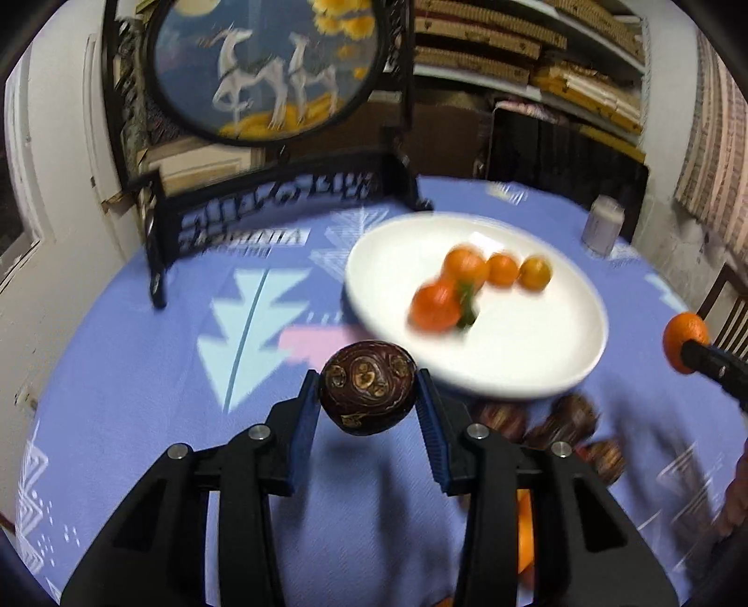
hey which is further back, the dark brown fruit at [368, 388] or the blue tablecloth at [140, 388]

The blue tablecloth sits farther back.

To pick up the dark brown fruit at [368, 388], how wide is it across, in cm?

Around 3.8cm, I'd say.

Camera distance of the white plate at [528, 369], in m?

The depth is 0.201m.

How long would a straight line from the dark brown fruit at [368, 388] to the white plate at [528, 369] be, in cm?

Roughly 16.1cm in a straight line.

